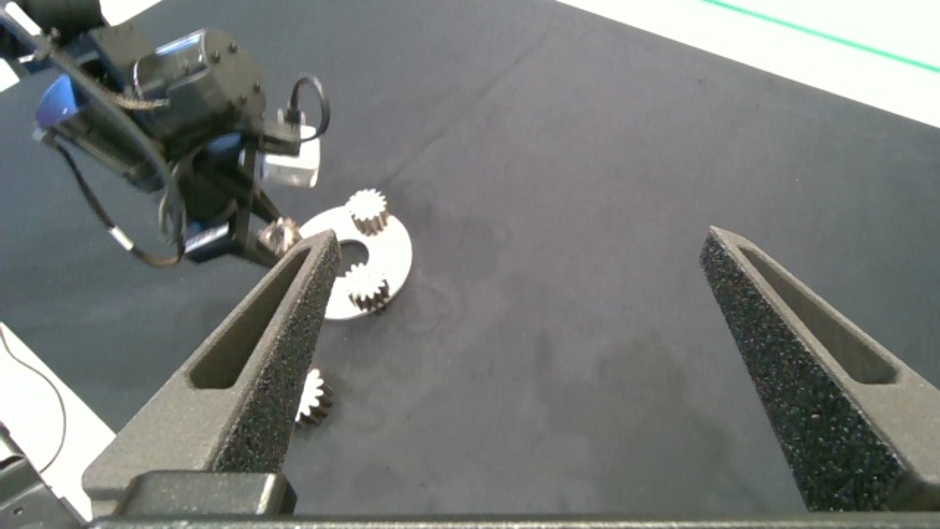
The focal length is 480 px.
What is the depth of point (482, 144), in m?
0.60
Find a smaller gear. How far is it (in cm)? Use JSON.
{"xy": [315, 406], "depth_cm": 41.6}
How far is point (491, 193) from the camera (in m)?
0.56
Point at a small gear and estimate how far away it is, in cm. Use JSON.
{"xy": [367, 204], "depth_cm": 51.3}
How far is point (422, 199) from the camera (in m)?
0.56
